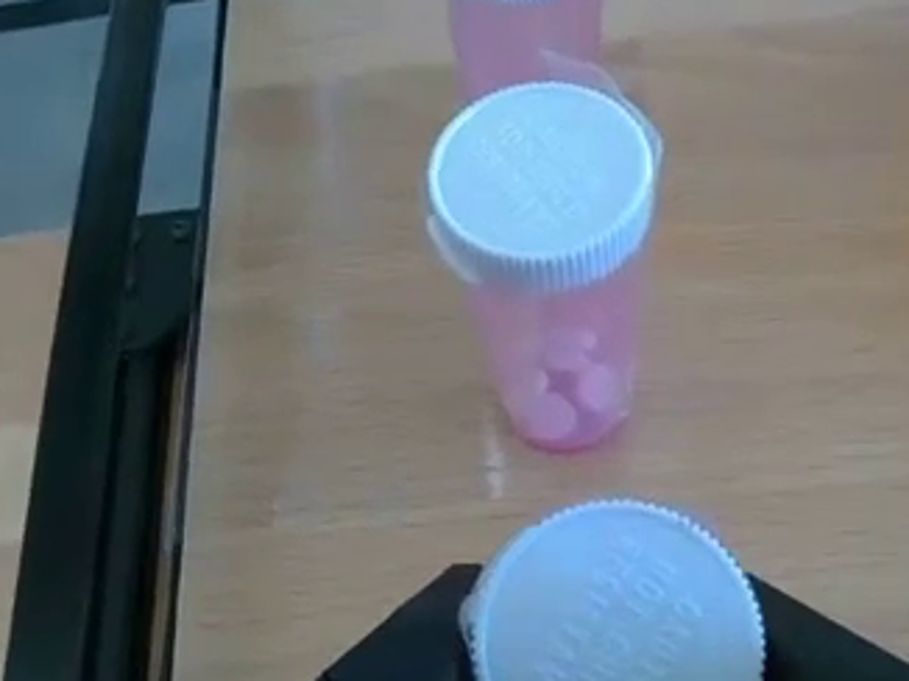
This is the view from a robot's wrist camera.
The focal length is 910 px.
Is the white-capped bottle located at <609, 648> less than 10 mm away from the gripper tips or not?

No

